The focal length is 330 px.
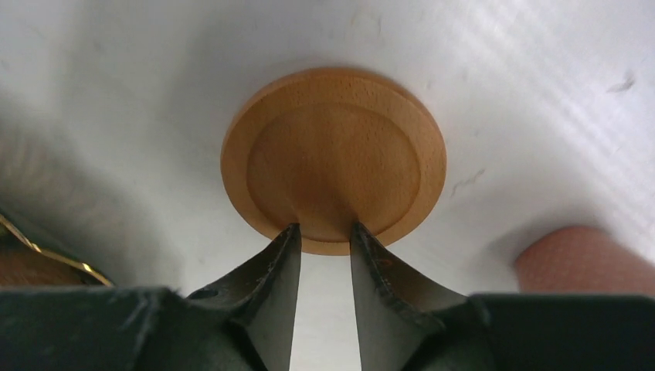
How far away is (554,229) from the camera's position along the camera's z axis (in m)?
0.153

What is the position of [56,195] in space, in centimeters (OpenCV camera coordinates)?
(-12.8, 0.3, 15.6)

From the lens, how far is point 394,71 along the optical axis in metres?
0.111

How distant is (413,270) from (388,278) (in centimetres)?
1.1

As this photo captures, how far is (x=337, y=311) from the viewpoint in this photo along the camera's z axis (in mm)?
206

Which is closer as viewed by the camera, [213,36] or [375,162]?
[213,36]

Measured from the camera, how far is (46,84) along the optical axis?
0.398 ft

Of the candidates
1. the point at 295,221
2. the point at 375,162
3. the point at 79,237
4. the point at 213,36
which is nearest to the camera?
the point at 213,36

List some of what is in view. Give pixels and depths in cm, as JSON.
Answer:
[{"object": "pink mug", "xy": [579, 255], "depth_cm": 14.1}, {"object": "flat wooden coaster", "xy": [334, 158], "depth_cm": 12.9}]

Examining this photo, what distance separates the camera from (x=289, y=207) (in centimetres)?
14.6

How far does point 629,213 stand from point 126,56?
21.1 cm

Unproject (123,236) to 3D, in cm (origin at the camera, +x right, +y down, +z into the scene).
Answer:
(-10.6, 2.5, 17.2)

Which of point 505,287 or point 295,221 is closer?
point 295,221

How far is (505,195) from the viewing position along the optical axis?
142mm

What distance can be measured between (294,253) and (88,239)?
0.129 m

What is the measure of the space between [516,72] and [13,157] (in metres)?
0.203

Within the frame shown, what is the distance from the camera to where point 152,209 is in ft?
0.520

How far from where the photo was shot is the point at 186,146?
135 millimetres
